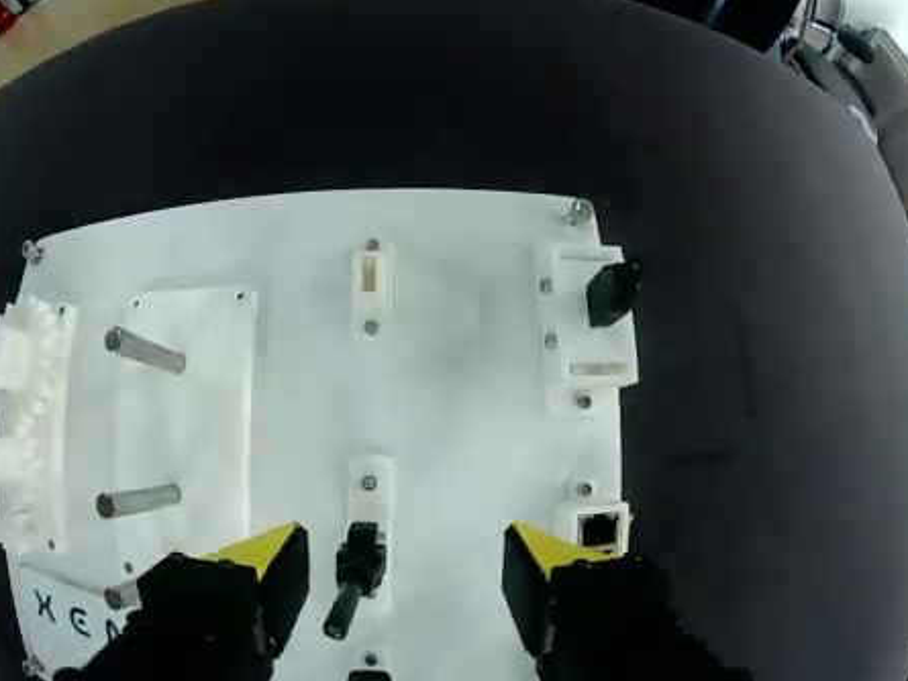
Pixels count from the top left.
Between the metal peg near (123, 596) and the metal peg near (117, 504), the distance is 1.2 in.
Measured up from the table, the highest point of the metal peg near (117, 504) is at 2.2 in.
